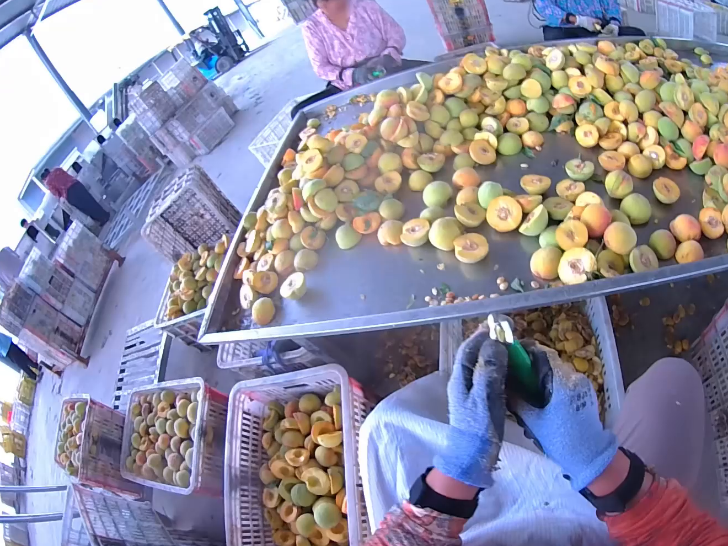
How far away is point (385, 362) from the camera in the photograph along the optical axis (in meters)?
1.02

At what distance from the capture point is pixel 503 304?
0.48 m

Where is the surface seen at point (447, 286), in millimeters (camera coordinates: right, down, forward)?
(151, 24, 601)

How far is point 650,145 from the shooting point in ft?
1.74

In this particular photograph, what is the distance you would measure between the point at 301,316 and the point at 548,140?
2.440 feet

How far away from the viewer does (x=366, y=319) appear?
1.896 feet

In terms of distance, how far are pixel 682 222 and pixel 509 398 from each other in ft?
1.77

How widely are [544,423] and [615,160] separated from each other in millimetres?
621

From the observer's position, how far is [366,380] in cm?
97.4

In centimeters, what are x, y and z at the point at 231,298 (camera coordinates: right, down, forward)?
(-35.2, 6.4, 85.1)

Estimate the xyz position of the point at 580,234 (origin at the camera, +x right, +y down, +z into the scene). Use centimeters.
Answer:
(36.1, -6.8, 48.3)

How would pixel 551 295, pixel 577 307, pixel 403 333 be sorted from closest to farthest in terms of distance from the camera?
pixel 551 295 < pixel 577 307 < pixel 403 333

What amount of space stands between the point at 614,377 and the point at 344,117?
50.55 inches

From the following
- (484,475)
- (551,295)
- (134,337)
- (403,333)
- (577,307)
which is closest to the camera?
(484,475)

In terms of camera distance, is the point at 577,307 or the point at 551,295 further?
the point at 577,307

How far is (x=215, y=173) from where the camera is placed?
115.80 inches

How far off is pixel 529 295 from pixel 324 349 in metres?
0.67

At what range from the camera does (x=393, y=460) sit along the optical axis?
0.45m

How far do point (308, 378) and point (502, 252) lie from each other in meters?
0.51

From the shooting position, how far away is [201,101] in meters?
3.58

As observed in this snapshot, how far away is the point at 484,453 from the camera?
9.50 inches

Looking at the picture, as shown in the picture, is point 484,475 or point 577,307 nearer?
point 484,475
